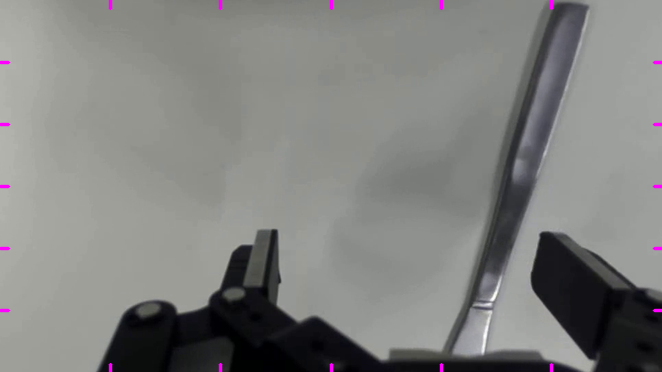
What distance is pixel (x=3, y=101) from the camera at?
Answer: approximately 17.0 centimetres
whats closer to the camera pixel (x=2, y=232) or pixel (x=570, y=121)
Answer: pixel (x=570, y=121)
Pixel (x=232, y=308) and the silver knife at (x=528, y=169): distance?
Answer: approximately 11.6 centimetres
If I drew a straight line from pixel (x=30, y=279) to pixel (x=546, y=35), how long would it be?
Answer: approximately 22.7 centimetres
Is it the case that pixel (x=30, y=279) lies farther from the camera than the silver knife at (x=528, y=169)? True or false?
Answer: true
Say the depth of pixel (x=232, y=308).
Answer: approximately 10.8 centimetres
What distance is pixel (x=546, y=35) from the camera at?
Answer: approximately 15.1 centimetres
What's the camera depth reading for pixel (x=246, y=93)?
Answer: approximately 16.4 centimetres
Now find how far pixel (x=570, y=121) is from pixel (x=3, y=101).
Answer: approximately 20.3 centimetres
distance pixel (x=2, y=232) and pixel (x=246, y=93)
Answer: approximately 12.6 centimetres
